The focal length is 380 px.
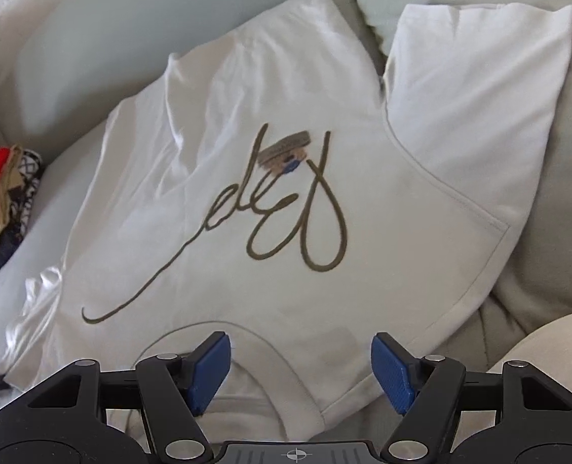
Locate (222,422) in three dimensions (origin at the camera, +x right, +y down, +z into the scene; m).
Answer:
(-0.037, 0.107, 0.192)

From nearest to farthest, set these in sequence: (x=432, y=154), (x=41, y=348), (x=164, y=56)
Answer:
(x=432, y=154), (x=41, y=348), (x=164, y=56)

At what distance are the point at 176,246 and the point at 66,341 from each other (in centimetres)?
14.9

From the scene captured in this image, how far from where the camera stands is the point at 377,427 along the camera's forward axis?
6.54 inches

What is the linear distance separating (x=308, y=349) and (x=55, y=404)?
0.142 m

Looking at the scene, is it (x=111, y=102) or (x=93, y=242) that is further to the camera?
(x=111, y=102)

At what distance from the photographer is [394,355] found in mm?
102

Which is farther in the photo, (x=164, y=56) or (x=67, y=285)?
(x=164, y=56)

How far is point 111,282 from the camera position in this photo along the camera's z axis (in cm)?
32.6

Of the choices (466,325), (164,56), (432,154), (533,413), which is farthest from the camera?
(164,56)

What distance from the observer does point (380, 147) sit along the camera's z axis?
0.831ft

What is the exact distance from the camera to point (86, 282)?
35.2 cm

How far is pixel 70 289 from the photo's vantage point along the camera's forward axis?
14.12 inches

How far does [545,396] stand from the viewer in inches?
2.63

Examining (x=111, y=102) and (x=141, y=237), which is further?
(x=111, y=102)

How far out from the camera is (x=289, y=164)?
0.954 ft

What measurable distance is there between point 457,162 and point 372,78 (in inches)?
5.69

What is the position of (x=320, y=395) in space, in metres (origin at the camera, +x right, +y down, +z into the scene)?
(0.017, 0.082, 0.175)

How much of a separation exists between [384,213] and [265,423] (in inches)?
5.45

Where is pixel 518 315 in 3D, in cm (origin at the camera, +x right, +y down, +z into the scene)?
(12.3, 4.3, 16.9)

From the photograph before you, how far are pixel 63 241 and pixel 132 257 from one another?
20.1 centimetres

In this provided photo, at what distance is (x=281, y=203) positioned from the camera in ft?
0.876

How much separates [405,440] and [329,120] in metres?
0.280
